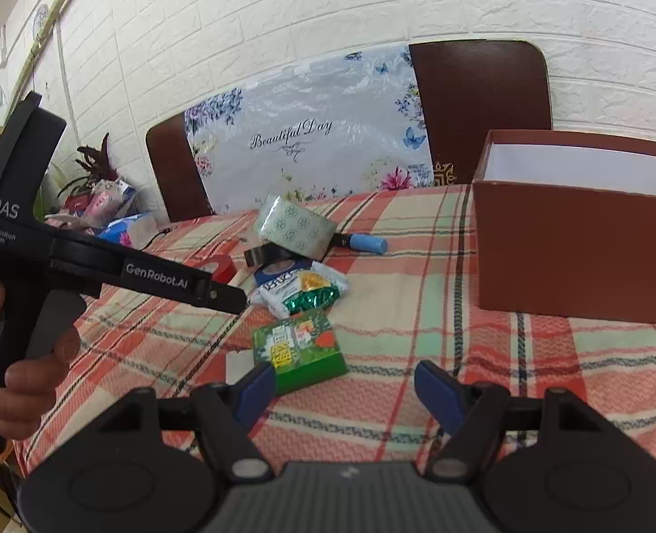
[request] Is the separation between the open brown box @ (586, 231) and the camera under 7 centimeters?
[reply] No
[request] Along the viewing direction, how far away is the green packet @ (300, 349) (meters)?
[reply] ~0.218 meters
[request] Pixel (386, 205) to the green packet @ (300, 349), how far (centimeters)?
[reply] ~30.1 centimeters
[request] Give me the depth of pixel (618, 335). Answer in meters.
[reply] ~0.167 meters
